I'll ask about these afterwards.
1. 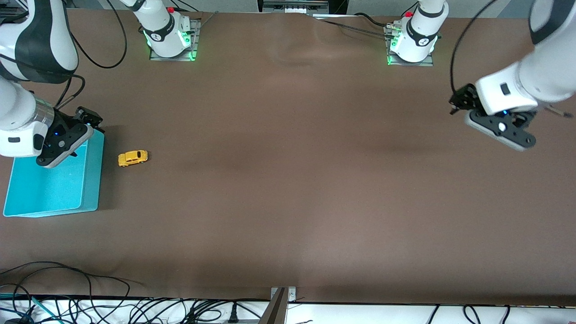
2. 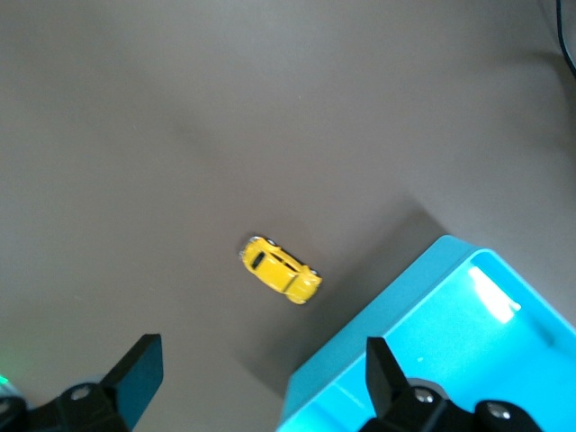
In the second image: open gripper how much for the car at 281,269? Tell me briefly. I'd estimate 1.9 in.
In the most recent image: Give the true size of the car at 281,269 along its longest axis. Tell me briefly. Estimated 4.2 in.
